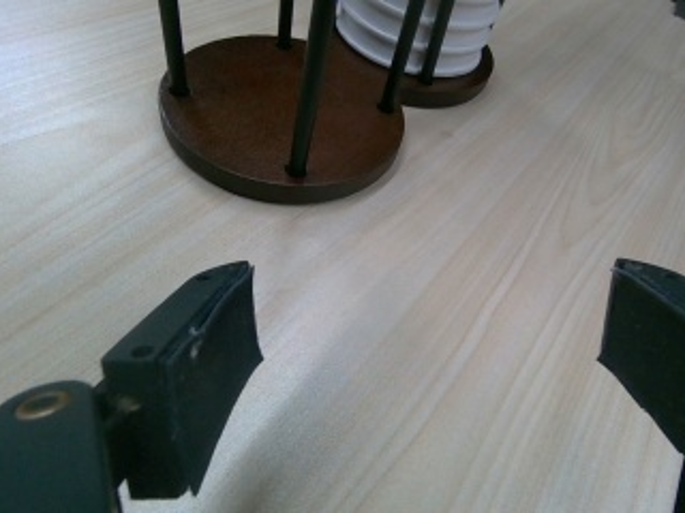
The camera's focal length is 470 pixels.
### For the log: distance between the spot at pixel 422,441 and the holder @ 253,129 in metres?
0.137m

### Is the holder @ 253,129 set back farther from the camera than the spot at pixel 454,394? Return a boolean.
true

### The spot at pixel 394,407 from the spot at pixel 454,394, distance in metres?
0.022m

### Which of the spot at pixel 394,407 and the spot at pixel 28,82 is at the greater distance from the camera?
the spot at pixel 28,82

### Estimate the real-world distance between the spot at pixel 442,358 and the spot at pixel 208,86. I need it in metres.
0.152m

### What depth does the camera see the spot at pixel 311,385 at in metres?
0.149m

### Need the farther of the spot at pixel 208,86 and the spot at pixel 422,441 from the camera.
the spot at pixel 208,86

